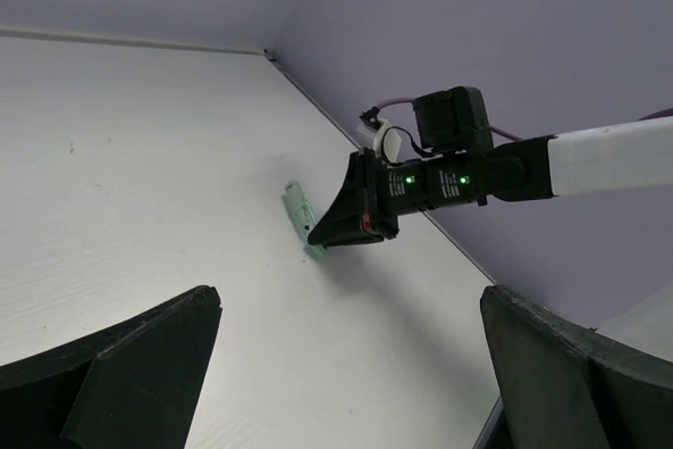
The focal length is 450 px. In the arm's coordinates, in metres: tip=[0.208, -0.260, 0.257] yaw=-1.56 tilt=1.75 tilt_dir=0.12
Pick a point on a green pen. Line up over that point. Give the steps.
Green pen: pixel (299, 209)
Going straight down, the gripper lands: below the image
Gap right in the image ≈ 0.039 m
Gap up in the image ≈ 0.362 m
Image right, in the arm's axes = (cos(yaw), sin(yaw)) = (cos(-1.56), sin(-1.56)) = (0.011, -1.000)
Image up, in the arm's axes = (-sin(yaw), cos(yaw)) = (1.000, 0.011)
Move = gap right × image right + gap up × image up = 0.039 × (0.011, -1.000) + 0.362 × (1.000, 0.011) = (0.362, -0.035) m
Goal = tip + move = (0.208, -0.260) + (0.362, -0.035) = (0.570, -0.295) m
Distance to move = √(0.362² + (-0.035)²) = 0.364 m
Lined up to begin with (within 0.02 m)? 0.364 ≥ 0.02, so no
